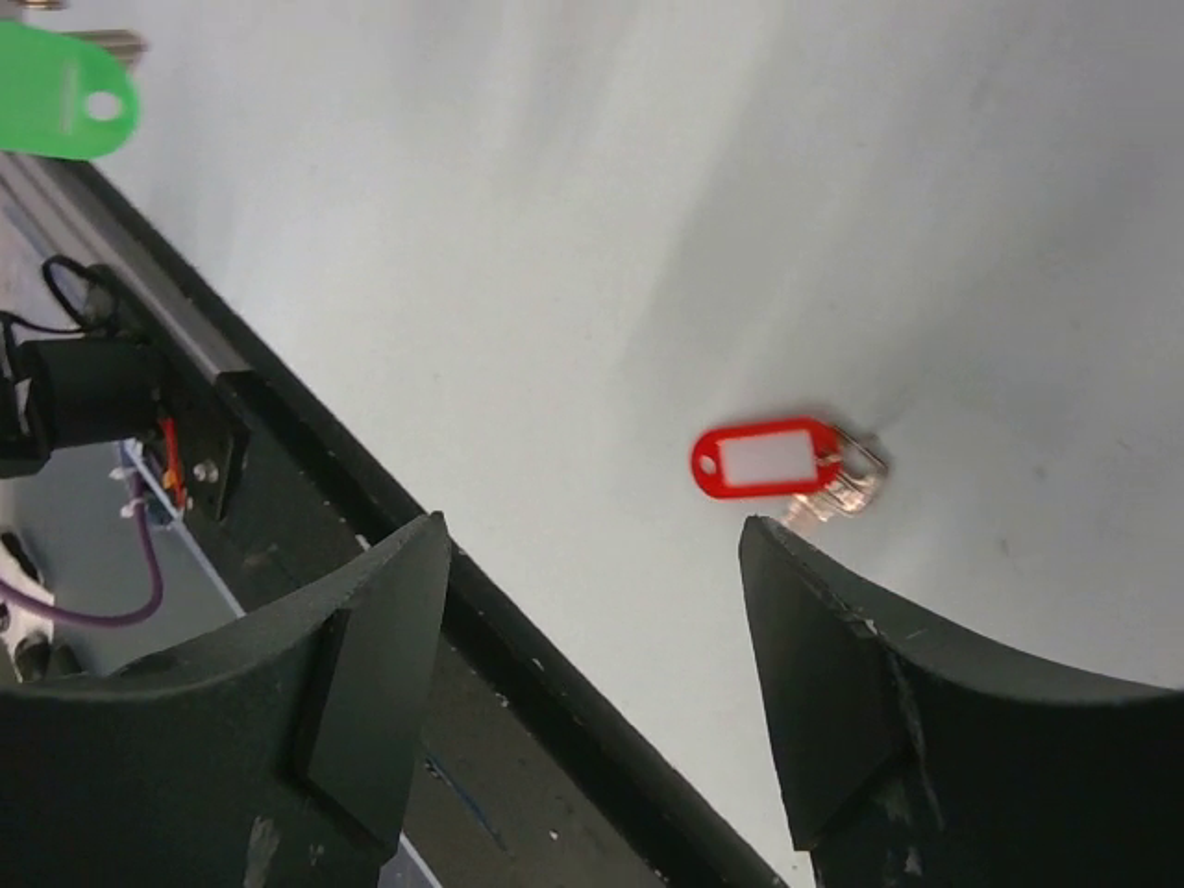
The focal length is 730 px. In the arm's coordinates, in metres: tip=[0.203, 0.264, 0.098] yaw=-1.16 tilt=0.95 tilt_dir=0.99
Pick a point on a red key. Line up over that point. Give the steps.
Red key: at (764, 459)
Going straight down, the gripper lands at: (768, 473)
Offset right in the image ≈ -0.001 m
Offset up in the image ≈ 0.004 m
Image right, in the arm's axes = (cos(yaw), sin(yaw)) = (cos(-1.16), sin(-1.16)) = (0.399, -0.917)
Image up, in the arm's axes = (-sin(yaw), cos(yaw)) = (0.917, 0.399)
Move = offset right * image right + offset up * image up = -0.001 * (0.399, -0.917) + 0.004 * (0.917, 0.399) = (0.003, 0.003) m
New position = tip + move = (0.203, 0.264) + (0.003, 0.003) = (0.206, 0.267) m
Distance to move = sqrt(0.003^2 + 0.003^2) = 0.004 m
Lined up before moving (within 0.02 m)? 0.004 < 0.02, so yes
